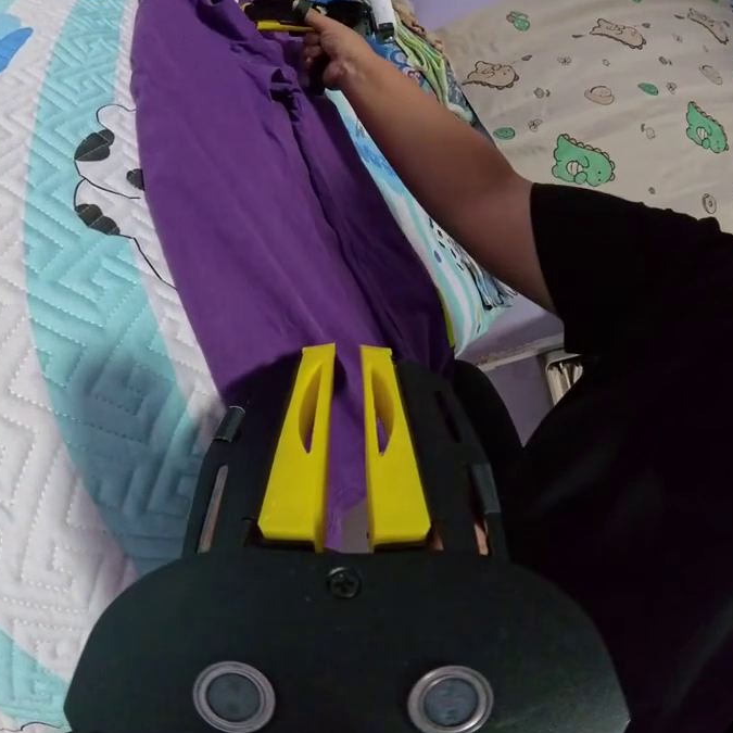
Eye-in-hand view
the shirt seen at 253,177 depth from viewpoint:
19 centimeters
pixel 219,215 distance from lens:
16 centimeters
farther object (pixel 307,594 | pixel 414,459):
pixel 414,459
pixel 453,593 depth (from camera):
5 centimeters
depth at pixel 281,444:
8 centimeters
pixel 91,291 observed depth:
10 centimeters
